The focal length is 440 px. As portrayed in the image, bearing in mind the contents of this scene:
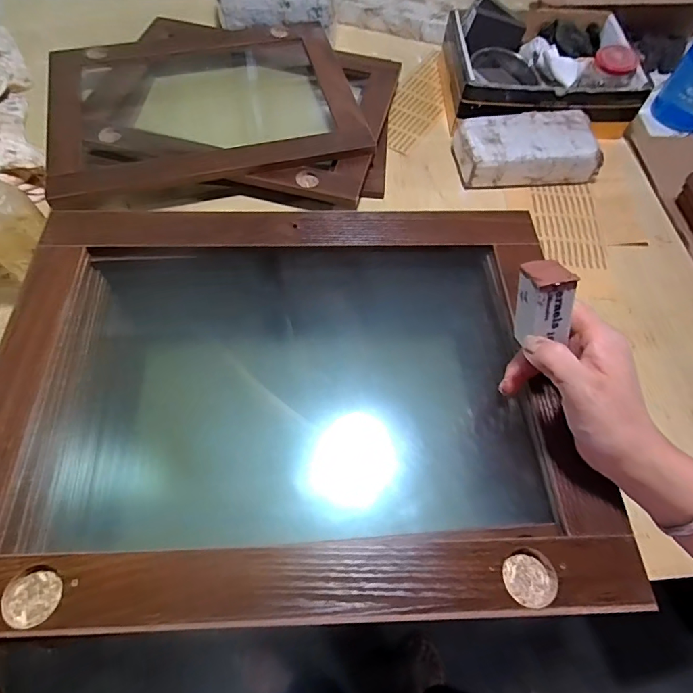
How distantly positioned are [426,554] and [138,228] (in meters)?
0.380

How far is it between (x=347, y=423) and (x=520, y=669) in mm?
1083

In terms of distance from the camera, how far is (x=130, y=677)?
1128 mm

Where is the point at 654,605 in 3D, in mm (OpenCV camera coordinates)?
(196, 165, 284)

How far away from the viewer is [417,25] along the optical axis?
90.4 cm

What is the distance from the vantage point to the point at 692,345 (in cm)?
59.3

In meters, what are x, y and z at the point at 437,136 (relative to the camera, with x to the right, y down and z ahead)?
(0.162, -0.374, 0.790)

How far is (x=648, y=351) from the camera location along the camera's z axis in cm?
59.5

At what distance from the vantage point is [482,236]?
439mm

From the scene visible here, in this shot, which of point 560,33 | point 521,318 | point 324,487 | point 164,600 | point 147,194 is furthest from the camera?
point 560,33

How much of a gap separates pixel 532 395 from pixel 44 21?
123.0cm

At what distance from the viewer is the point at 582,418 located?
0.933 feet

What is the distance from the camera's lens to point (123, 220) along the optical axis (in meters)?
0.418

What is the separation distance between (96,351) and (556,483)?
16.01 inches

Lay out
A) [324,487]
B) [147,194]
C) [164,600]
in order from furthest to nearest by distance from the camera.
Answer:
[147,194] > [324,487] > [164,600]

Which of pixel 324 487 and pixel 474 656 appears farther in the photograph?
pixel 474 656

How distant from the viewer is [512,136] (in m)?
0.693

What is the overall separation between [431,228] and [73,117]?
61.0 centimetres

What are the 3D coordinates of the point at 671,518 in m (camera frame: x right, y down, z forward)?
(0.209, 0.111, 0.287)

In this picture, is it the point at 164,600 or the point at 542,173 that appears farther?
the point at 542,173

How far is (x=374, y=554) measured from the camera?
290mm

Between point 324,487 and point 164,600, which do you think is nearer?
point 164,600

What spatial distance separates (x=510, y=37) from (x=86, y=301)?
2.660 feet
